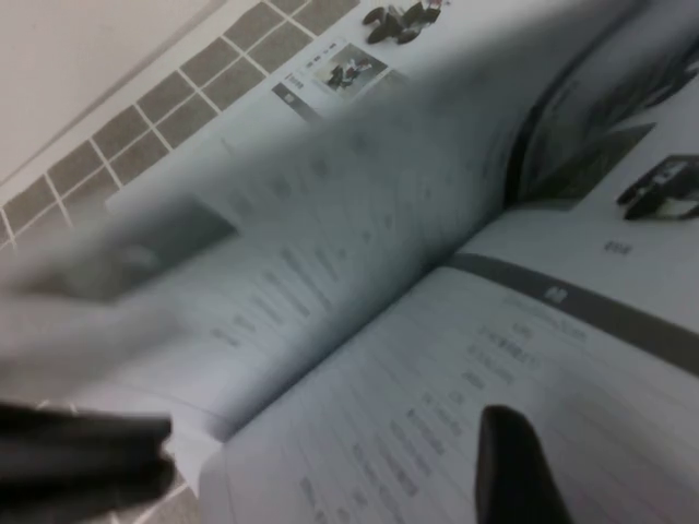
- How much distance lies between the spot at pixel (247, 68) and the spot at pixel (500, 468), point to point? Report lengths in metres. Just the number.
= 0.384
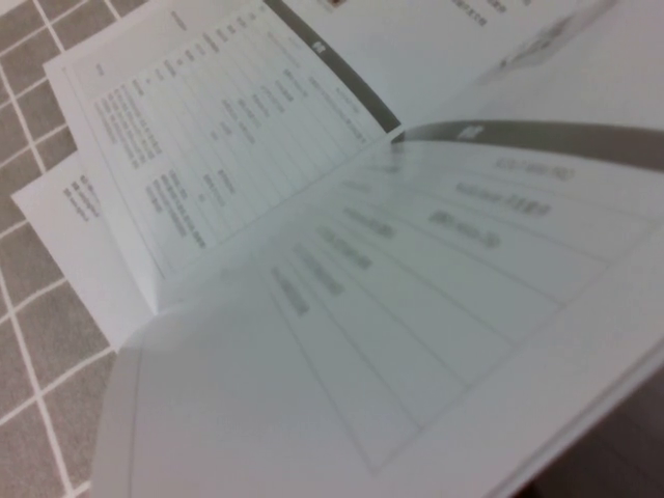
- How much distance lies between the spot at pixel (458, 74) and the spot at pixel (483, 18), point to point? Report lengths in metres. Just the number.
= 0.031
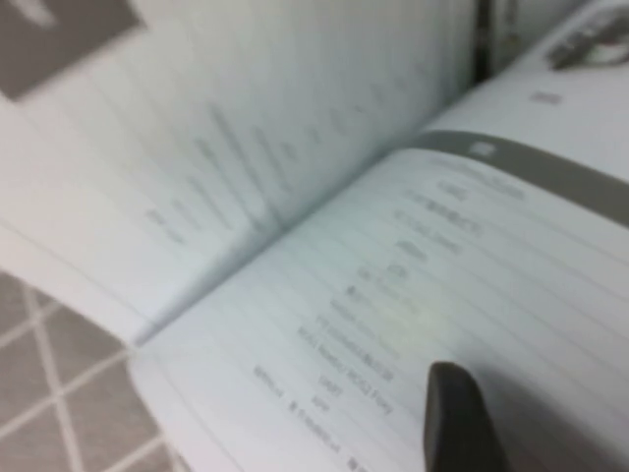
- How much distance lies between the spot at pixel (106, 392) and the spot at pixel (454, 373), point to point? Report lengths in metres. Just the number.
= 0.192
